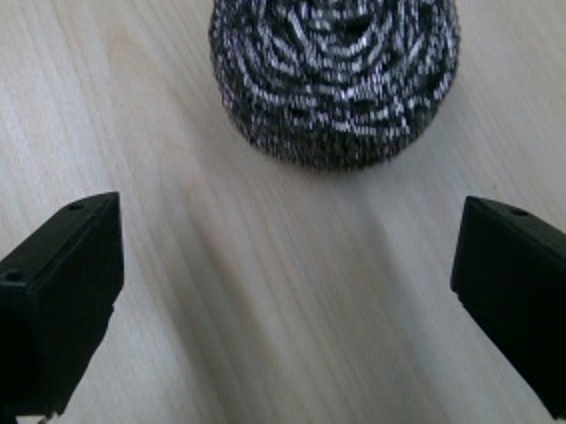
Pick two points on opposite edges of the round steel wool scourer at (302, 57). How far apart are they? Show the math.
True size ≈ 5.4 cm
Endpoints: (213, 57), (457, 57)
Size in pixels = 457 − 213 = 244 px
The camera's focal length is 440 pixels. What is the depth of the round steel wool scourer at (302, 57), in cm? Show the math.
Depth = focal length × true size ÷ size in pixels = 440 × 5.4 ÷ 244 = 9.7 cm
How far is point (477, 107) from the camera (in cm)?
13.0
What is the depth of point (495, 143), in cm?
12.8
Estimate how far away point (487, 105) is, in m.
0.13
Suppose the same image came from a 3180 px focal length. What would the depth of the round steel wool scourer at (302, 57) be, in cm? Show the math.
Depth = focal length × true size ÷ size in pixels = 3180 × 5.4 ÷ 244 = 70.4 cm
